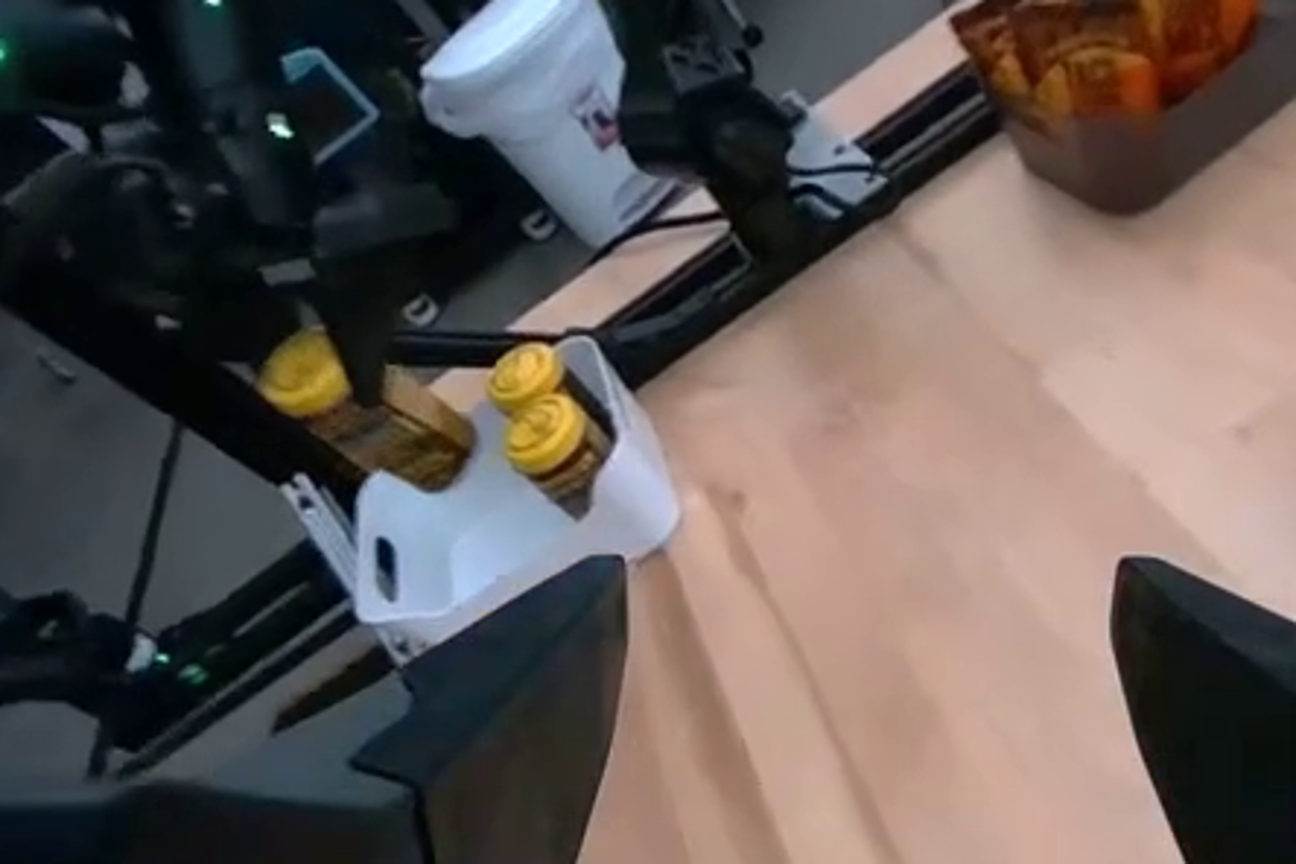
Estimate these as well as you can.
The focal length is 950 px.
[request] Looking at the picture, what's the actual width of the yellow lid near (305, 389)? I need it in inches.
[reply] That'd be about 1.5 inches.
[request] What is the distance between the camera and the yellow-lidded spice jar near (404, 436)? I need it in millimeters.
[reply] It's roughly 510 millimeters from the lens.
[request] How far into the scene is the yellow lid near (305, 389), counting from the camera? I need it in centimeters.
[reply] Close to 45.3 centimeters.
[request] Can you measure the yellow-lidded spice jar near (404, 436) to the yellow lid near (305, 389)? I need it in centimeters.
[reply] Around 6.6 centimeters, point to point.
